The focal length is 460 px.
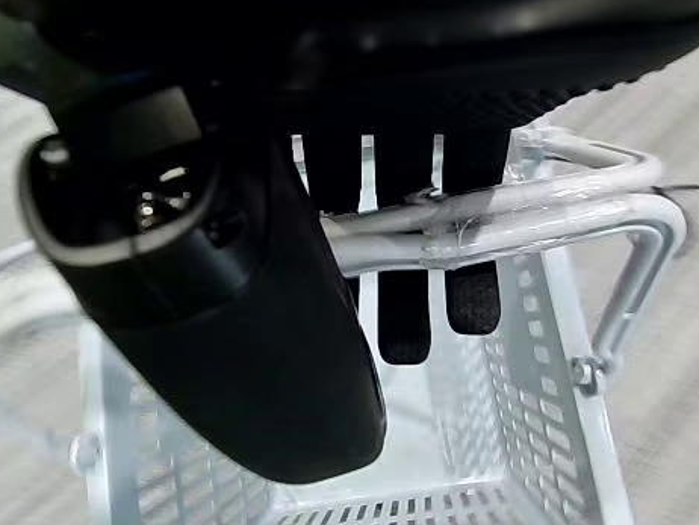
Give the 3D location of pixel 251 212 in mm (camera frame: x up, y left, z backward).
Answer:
(6, 12, -57)

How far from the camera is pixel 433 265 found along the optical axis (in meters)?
0.101

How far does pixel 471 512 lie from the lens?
0.323 m

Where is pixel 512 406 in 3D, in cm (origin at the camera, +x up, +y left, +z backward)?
(-10.7, -12.1, -33.1)

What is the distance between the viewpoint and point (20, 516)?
61.7cm

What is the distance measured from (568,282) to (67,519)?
0.695 meters

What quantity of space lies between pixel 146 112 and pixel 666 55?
6.8 centimetres

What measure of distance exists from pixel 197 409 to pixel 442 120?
0.192 ft

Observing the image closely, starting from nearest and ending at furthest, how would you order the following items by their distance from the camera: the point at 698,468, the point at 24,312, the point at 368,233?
the point at 368,233
the point at 24,312
the point at 698,468

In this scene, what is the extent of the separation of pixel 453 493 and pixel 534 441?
10.7 cm

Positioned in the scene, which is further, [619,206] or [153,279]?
[619,206]

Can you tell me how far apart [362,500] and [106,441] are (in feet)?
0.682

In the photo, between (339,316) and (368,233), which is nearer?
(339,316)

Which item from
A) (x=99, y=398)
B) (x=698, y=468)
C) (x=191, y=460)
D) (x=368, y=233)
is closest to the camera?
(x=368, y=233)

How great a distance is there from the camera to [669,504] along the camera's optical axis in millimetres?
568

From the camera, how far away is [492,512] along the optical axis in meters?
0.315

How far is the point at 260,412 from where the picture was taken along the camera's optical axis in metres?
0.073

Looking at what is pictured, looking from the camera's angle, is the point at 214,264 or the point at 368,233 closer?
the point at 214,264

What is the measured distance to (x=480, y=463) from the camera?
1.239 feet

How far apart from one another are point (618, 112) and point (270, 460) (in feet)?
3.354

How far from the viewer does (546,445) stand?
0.264 m

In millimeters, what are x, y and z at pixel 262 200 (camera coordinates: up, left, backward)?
(8, 11, -58)

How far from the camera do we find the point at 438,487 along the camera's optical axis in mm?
370
